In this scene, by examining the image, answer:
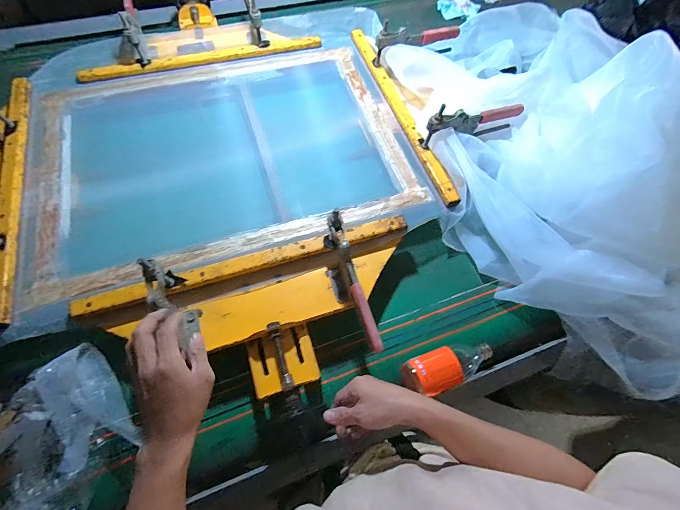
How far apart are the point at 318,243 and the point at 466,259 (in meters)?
0.327

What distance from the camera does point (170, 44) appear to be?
2.705ft

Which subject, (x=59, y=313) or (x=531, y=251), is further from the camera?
(x=531, y=251)

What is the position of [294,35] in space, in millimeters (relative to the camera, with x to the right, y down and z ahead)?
(-122, -595, 851)

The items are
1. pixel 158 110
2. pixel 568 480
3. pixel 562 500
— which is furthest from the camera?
pixel 158 110

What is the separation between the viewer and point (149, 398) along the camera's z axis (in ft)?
1.106

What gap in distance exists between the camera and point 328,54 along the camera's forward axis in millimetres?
827

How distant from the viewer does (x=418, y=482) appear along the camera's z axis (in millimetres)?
393

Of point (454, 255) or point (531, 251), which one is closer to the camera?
point (531, 251)

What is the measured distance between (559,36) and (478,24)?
203 mm

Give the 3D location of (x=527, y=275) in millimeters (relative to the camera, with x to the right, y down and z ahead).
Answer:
(360, 39, 602)

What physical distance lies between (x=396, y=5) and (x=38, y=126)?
41.45 inches

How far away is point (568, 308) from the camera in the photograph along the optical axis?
0.585 meters

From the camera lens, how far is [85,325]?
514 mm

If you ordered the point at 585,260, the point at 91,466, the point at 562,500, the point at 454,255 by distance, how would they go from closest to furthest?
the point at 562,500
the point at 91,466
the point at 585,260
the point at 454,255

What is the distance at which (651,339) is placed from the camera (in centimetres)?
56.1

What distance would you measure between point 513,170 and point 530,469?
1.688ft

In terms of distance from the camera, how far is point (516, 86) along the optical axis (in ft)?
2.198

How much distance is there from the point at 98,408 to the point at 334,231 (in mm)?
476

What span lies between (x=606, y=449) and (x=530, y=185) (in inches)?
38.12

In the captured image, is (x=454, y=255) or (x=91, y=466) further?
(x=454, y=255)

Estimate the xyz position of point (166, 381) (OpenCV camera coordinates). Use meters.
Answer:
(-0.188, 0.138, 0.342)

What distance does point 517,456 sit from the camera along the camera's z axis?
15.06 inches
